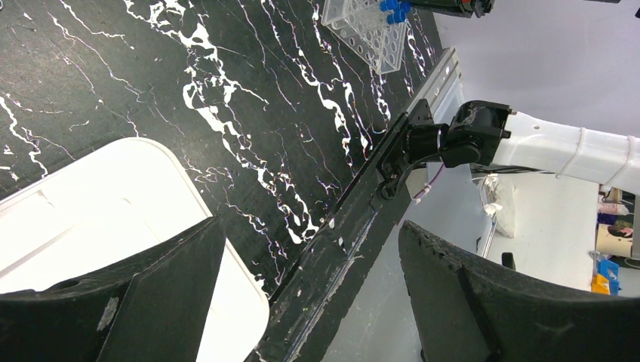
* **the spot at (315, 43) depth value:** 0.39 m.
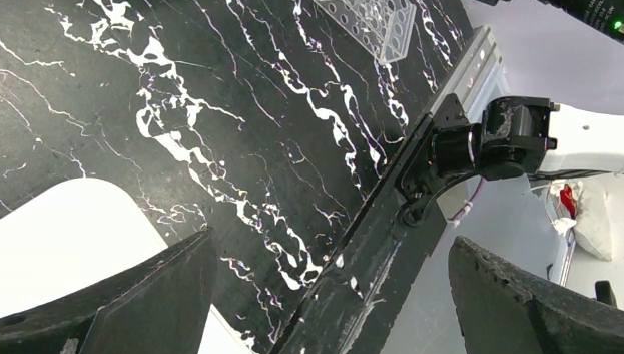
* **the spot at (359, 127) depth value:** 0.48 m.
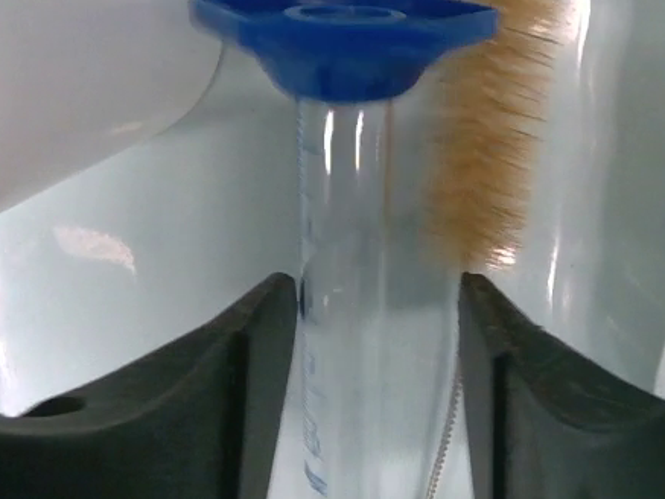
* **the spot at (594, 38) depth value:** 0.14 m.
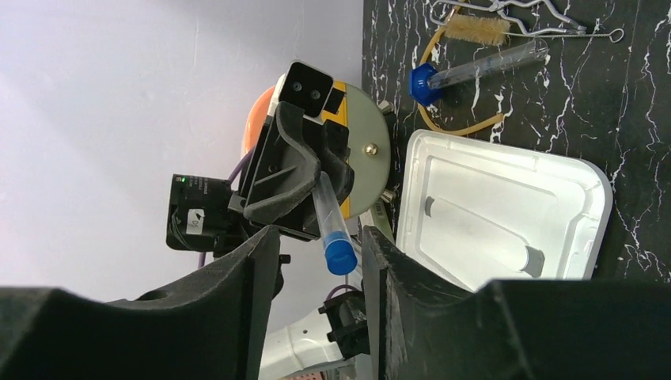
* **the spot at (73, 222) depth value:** 0.64 m.
